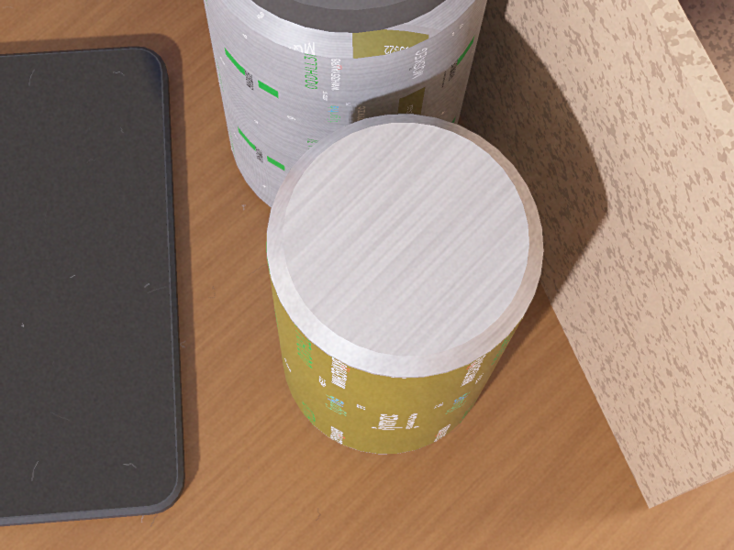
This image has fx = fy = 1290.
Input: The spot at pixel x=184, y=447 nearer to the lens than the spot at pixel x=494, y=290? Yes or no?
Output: no
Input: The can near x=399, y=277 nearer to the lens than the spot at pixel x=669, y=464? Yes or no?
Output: yes
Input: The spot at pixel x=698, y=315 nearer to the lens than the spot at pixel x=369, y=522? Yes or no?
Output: yes
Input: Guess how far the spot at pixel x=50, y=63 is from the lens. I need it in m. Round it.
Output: about 0.44 meters
